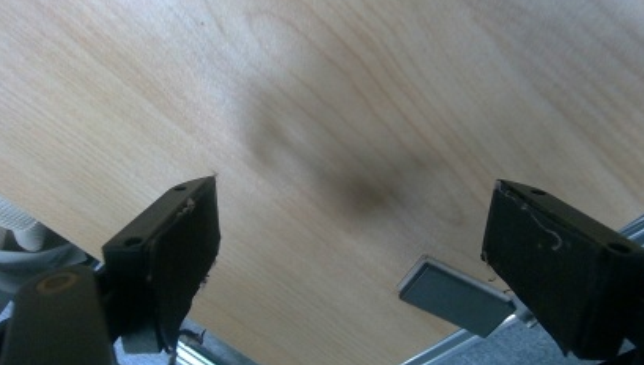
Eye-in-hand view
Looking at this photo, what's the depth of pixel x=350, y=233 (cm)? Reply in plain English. 13.6 centimeters or so.
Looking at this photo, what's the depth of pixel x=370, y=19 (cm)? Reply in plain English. 10.4 centimeters or so.
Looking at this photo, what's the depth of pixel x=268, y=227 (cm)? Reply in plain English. 13.7 centimeters or so.
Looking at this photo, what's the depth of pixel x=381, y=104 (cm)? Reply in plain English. 11.4 centimeters or so.
